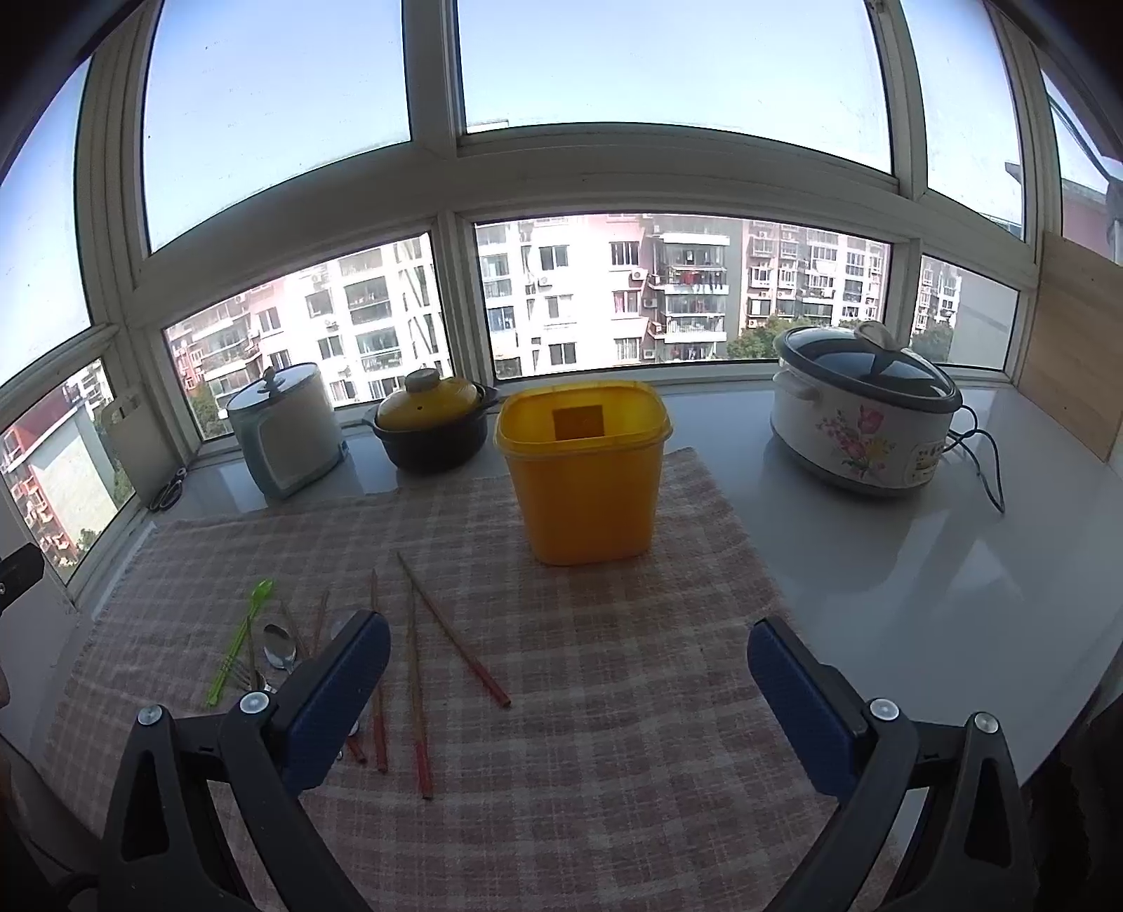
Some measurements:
**To bring the brown chopstick at column 497, row 692 to the kettle at column 282, row 419, should the robot move it toward the left or the right side of the image?**
Left.

**Up or down: where is the yellow tub at column 582, row 447 in the image relative to the brown chopstick at column 497, row 692?**
Up.

**In image coordinates, is the yellow tub at column 582, row 447 located right or left of the kettle at column 282, row 419?**
Right.

**For the kettle at column 282, row 419 to reach the brown chopstick at column 497, row 692, which depth direction relative to the camera is needed: farther or closer?**
Closer.

**Hey, quick question: would the yellow tub at column 582, row 447 be too wide for the gripper if the fingers open to 26 centimeters? Reply YES or NO.**
NO.

**If someone slid the brown chopstick at column 497, row 692 over to the kettle at column 282, row 419, would it travel up or down in the frame?**
Up.

**is the kettle at column 282, row 419 farther from the camera than the yellow tub at column 582, row 447 or closer? one word please**
Farther.

